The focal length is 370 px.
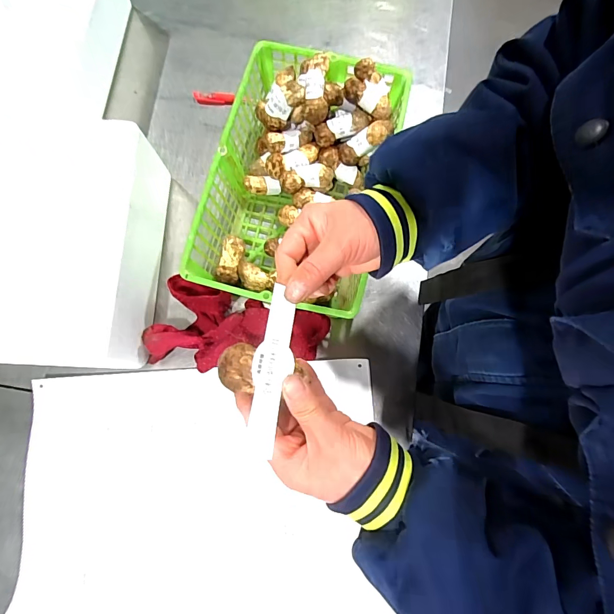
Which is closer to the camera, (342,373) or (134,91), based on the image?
(342,373)

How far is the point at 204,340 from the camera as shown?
476mm

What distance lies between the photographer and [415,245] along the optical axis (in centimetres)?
29.8

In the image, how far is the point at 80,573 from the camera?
449mm

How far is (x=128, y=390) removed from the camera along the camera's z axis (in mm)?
490

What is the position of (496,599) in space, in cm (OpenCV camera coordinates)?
(10.5, 16.3, 20.4)

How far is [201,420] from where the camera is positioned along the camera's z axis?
1.614 ft

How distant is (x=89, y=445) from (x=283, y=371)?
363 millimetres

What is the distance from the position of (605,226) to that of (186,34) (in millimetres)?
681

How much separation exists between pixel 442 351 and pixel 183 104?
0.541 meters

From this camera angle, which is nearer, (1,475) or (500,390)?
(500,390)

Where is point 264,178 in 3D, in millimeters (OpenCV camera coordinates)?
(-61, -183, 521)

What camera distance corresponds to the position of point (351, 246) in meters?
0.271

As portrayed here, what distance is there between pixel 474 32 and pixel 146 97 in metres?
1.506

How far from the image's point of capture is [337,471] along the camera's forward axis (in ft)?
0.808

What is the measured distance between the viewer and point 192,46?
23.47 inches

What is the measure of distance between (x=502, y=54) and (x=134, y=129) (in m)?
0.401

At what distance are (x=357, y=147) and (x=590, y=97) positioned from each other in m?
0.336

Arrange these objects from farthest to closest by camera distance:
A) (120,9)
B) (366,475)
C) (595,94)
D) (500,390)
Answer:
(120,9) → (500,390) → (366,475) → (595,94)

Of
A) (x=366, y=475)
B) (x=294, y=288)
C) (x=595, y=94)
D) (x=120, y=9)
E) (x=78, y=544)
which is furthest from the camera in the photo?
(x=120, y=9)

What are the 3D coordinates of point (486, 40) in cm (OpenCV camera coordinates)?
(74.0, -110.2, 151.6)

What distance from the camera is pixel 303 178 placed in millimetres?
500

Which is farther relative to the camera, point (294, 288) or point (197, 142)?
point (197, 142)
